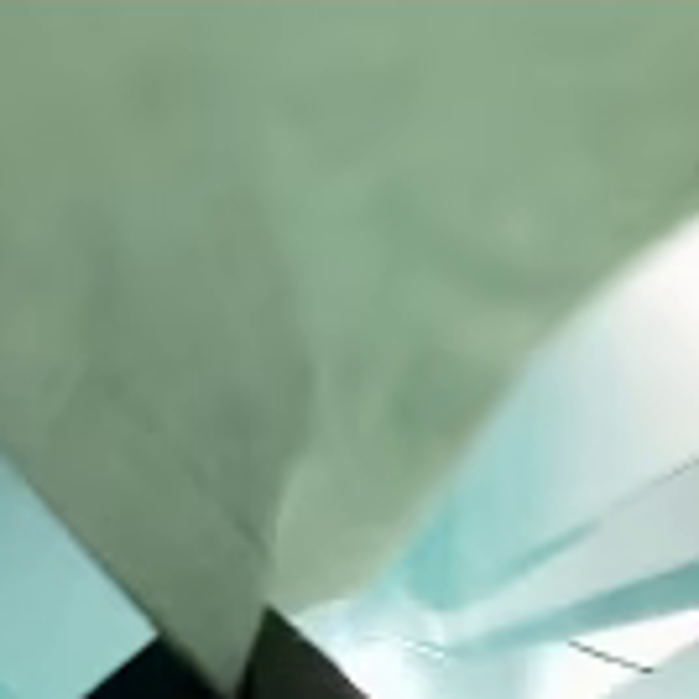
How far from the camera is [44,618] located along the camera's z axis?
0.879ft

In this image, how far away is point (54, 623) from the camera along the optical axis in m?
0.270

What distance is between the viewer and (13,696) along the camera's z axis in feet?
0.881

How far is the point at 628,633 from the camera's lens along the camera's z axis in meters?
0.430

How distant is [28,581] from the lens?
0.263 m

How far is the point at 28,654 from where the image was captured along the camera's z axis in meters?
0.268

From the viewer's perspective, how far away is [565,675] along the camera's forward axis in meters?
0.413
